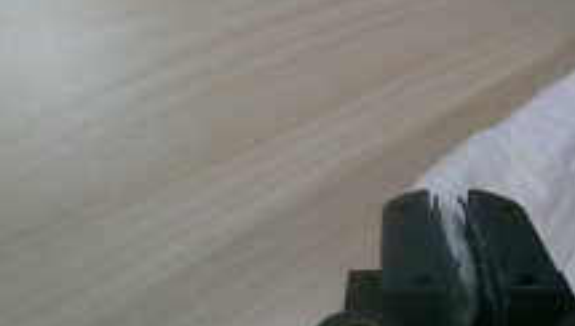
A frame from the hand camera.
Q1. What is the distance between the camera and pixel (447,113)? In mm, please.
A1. 238

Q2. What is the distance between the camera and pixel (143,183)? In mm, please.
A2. 194

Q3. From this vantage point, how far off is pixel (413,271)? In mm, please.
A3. 79

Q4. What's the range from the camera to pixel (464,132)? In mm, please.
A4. 232

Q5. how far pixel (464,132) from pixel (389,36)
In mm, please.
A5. 64

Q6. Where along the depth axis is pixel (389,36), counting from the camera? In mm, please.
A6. 270

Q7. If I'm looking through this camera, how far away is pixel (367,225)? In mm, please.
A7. 193

